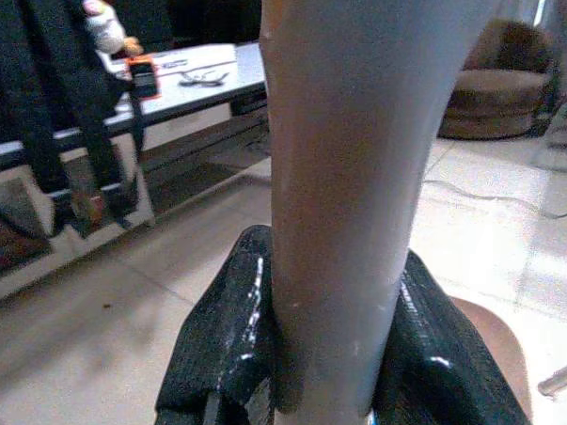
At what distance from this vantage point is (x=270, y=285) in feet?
0.209

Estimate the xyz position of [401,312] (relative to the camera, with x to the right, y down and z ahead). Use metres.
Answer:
(0.019, 0.016, 0.061)

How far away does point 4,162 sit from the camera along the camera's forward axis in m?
0.581

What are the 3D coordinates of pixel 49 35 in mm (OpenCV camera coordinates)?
(-315, -239, 513)

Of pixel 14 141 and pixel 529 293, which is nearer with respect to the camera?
pixel 14 141

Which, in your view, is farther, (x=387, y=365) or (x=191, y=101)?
(x=191, y=101)

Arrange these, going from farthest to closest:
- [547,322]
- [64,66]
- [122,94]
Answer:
1. [547,322]
2. [122,94]
3. [64,66]

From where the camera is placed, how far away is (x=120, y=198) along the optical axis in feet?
2.133

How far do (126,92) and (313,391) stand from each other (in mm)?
765

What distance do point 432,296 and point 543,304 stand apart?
1242 mm

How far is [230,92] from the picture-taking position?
2.805 ft

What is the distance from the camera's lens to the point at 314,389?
0.065 meters

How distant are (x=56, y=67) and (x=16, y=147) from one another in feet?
0.492

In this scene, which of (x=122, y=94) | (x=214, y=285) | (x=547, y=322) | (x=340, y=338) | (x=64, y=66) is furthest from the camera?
(x=547, y=322)

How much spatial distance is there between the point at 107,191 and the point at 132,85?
8.60 inches

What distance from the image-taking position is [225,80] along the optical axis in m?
0.949

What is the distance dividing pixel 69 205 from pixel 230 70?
0.633 metres

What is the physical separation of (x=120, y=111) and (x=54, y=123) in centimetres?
14.9

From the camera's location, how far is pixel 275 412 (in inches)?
3.10

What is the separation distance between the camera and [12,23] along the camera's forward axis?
483 mm

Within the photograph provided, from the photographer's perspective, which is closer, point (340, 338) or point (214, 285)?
point (340, 338)

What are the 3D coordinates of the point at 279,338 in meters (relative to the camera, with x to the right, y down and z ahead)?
(-0.001, 0.021, 0.065)

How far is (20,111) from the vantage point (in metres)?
0.513
